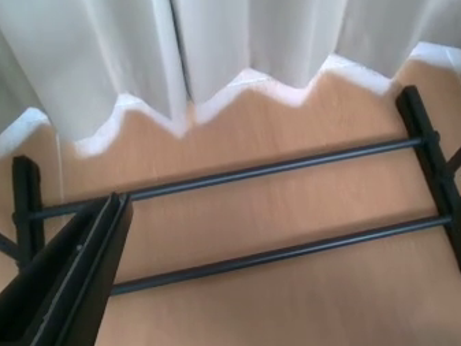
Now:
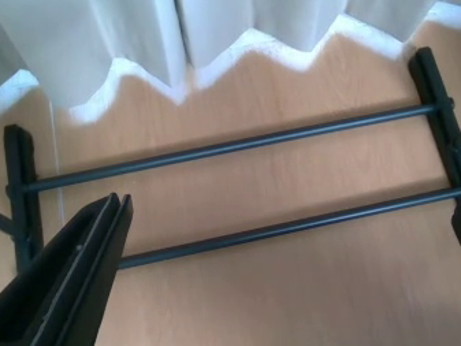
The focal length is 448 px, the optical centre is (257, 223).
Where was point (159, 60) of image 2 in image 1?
[161, 95]
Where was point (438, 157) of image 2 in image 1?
[427, 188]
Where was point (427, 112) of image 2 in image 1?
[415, 145]
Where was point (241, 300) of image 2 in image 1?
[239, 324]
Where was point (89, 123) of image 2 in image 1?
[94, 156]
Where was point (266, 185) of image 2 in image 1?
[262, 213]
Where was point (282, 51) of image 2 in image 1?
[277, 88]
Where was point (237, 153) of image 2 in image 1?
[235, 183]
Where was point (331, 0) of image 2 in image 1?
[322, 40]
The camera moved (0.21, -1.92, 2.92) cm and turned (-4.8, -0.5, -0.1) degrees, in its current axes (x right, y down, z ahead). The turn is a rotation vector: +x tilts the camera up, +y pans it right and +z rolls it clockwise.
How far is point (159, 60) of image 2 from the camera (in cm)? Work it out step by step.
Same point in image 1: (161, 95)
Lens distortion: small
Corrected for the turn = (161, 95) rotated by (4.8, 0.5, 0.1) degrees = (163, 53)
Disparity in y = 53 − 60 = -7 px, too small to triangulate
Estimated depth ≈ 72.8 cm
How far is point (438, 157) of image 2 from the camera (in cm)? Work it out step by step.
Same point in image 1: (427, 188)
Lens distortion: small
Corrected for the turn = (427, 188) rotated by (4.8, 0.5, 0.1) degrees = (433, 150)
Disparity in y = 150 − 157 = -7 px, too small to triangulate
Estimated depth ≈ 79.9 cm
